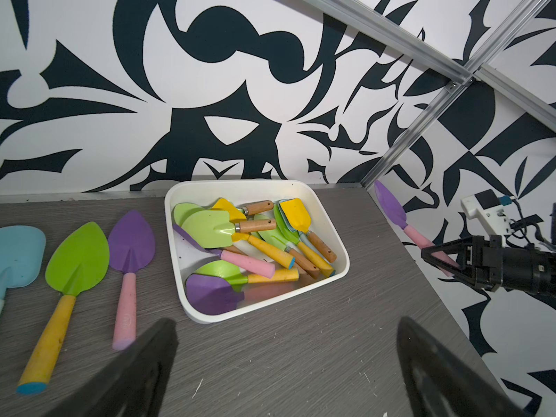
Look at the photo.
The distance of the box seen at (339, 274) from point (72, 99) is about 529 millimetres.
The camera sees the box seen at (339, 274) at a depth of 481 millimetres.
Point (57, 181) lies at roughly 421 millimetres from the camera.
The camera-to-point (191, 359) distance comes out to 358 millimetres.
